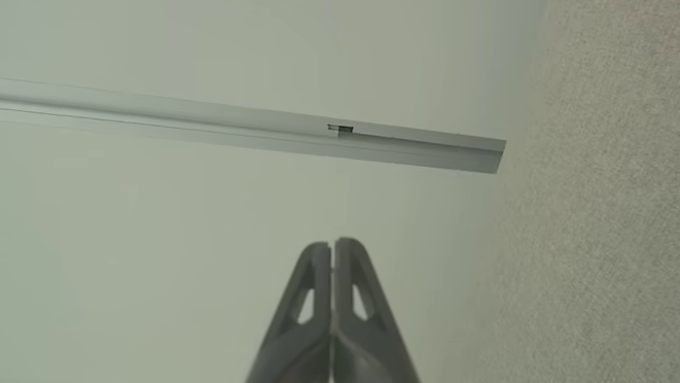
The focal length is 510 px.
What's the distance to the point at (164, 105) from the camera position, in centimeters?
~71.7 cm

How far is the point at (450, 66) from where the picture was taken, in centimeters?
~68.7 cm

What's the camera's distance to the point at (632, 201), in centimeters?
~23.3 cm

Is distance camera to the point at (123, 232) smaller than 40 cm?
No

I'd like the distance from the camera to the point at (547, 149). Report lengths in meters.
~0.330 m

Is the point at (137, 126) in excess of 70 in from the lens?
No

